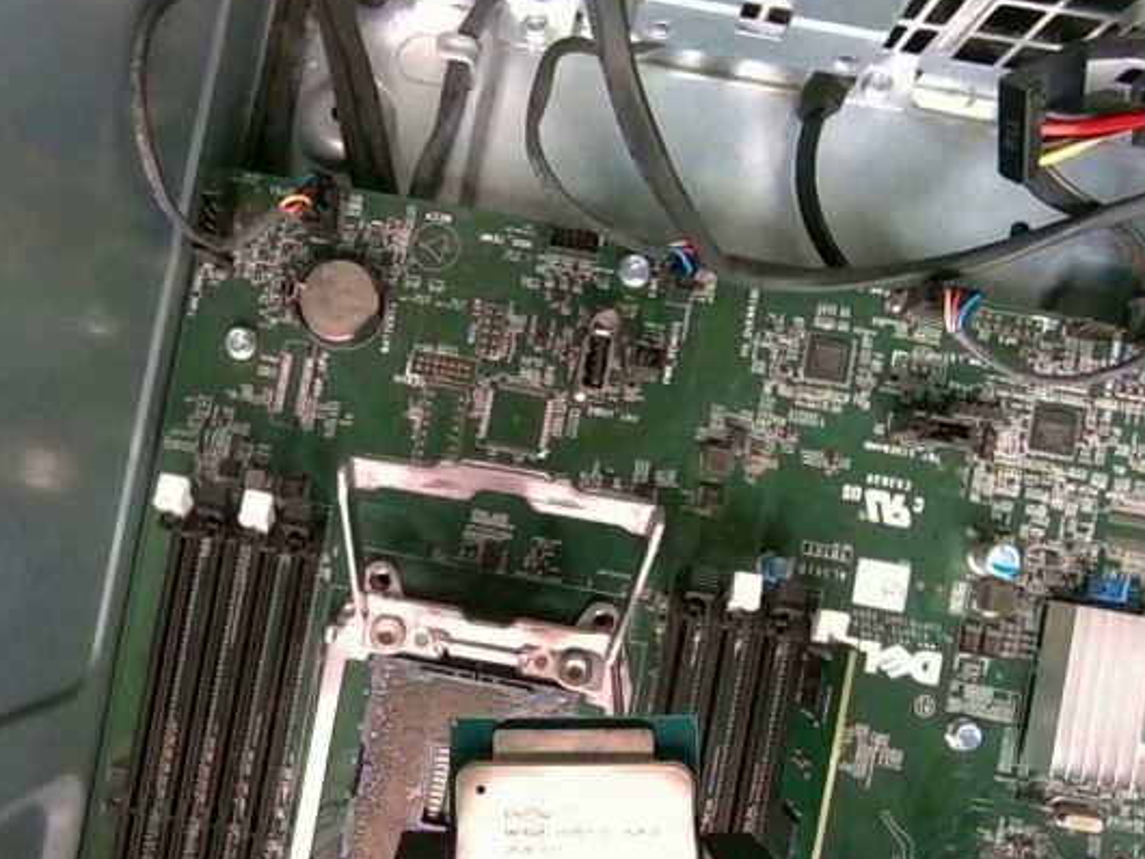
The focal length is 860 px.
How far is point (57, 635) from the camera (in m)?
0.191
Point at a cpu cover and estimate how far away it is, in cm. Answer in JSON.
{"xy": [500, 486], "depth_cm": 20.8}
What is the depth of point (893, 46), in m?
0.218
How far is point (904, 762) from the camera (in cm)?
20.9
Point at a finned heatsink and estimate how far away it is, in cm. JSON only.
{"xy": [1115, 693], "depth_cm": 19.8}
